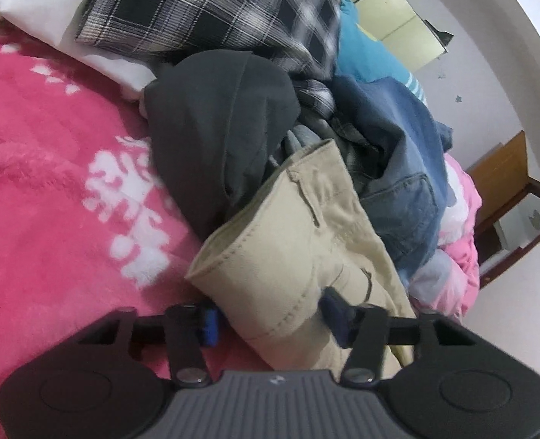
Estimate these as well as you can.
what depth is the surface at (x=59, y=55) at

Approx. 0.14 m

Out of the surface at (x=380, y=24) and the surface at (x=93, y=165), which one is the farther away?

The surface at (x=380, y=24)

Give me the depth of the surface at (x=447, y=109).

Approx. 2.13 m

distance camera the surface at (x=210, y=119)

Approx. 0.17 m

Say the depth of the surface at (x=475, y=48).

Approx. 1.78 m

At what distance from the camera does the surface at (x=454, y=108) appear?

Approx. 2.10 m

